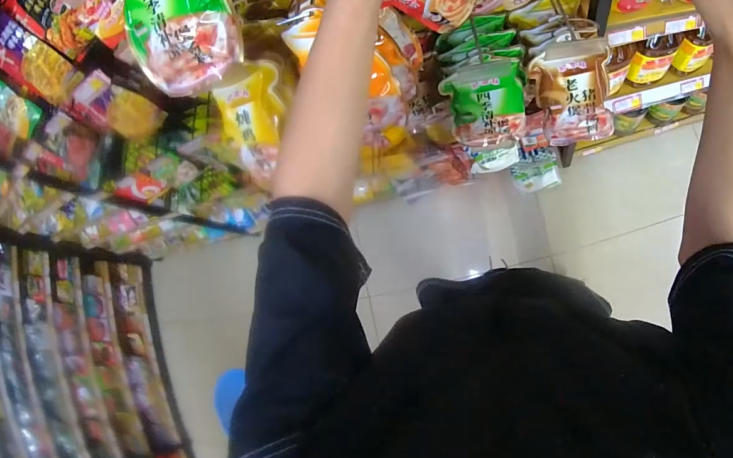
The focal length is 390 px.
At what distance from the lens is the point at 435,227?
160.6cm

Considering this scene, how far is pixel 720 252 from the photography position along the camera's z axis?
261mm

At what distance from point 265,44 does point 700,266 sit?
0.606m

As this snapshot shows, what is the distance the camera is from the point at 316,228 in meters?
0.321

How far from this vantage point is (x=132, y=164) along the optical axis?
3.371 ft

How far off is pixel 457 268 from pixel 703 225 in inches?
50.10

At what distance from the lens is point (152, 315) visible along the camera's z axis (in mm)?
2158

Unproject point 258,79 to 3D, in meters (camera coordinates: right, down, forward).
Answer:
(-0.149, -0.185, 0.463)

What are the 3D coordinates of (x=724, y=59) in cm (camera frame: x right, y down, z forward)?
(27.5, -12.8, 18.1)

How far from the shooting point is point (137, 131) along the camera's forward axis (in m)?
0.840

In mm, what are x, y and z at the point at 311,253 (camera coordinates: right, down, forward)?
(-44, 20, 308)

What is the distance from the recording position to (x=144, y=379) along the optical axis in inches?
69.08

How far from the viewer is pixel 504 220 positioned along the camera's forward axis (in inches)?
57.76

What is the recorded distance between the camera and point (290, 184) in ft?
1.072

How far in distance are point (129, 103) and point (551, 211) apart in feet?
4.750
